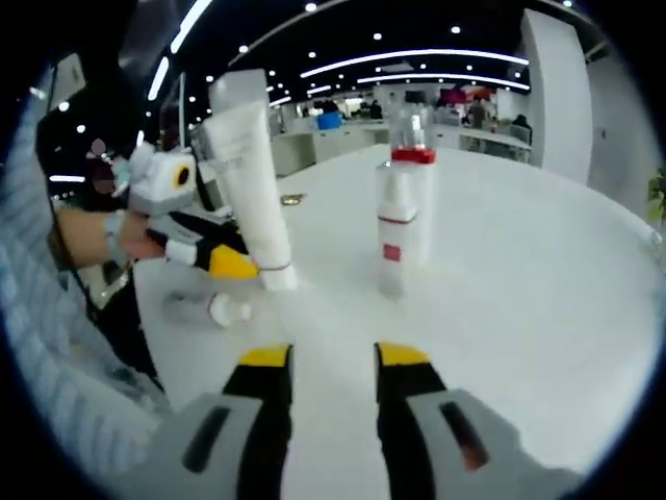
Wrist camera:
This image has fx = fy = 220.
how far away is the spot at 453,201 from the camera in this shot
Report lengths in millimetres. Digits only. 372
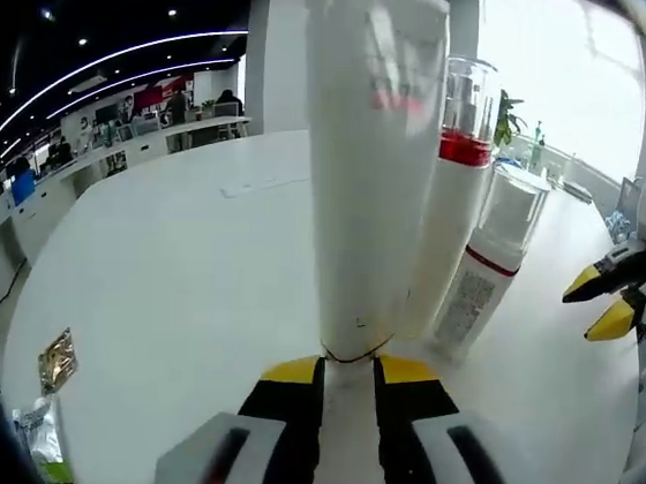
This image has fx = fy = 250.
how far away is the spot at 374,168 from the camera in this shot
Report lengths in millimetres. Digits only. 59
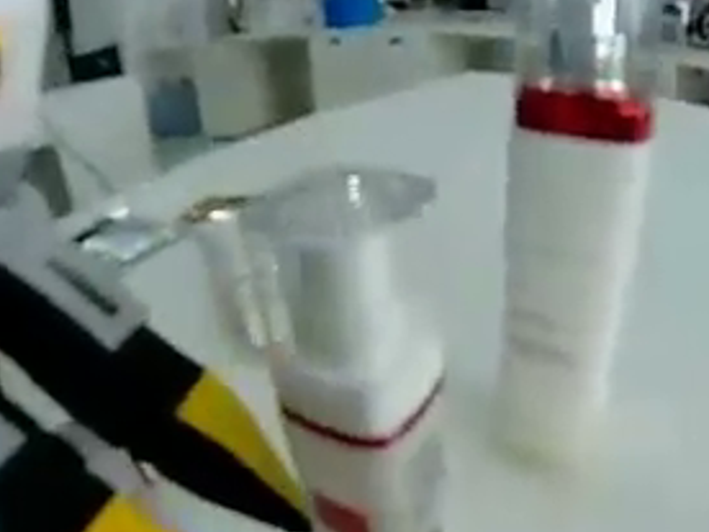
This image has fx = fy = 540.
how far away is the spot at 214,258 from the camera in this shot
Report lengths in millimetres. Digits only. 372
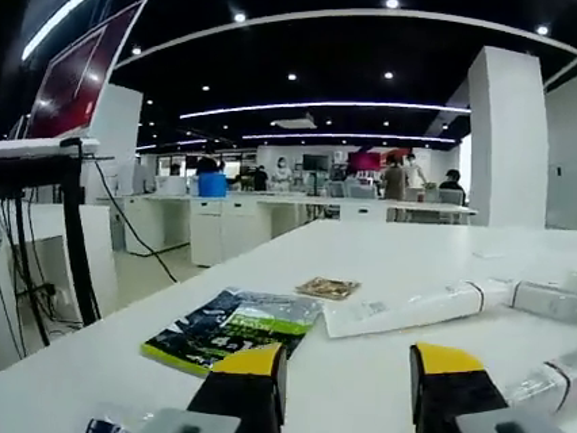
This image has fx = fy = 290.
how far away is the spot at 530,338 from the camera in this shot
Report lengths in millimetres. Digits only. 181
